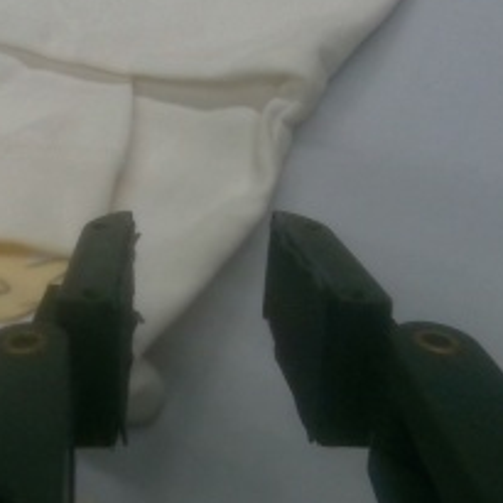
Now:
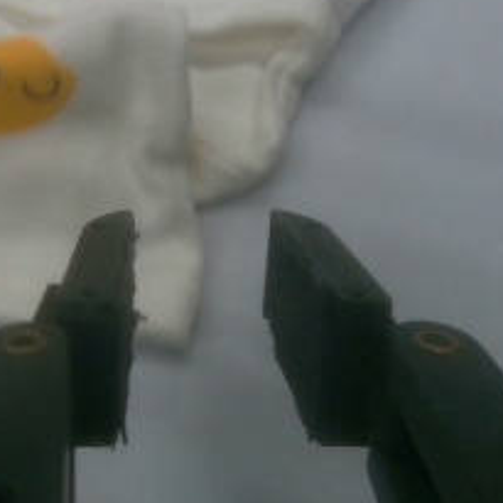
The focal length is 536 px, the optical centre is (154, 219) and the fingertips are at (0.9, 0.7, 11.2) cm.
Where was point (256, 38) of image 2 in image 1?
[252, 84]
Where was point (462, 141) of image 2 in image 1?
[440, 178]
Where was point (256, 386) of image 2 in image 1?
[255, 386]
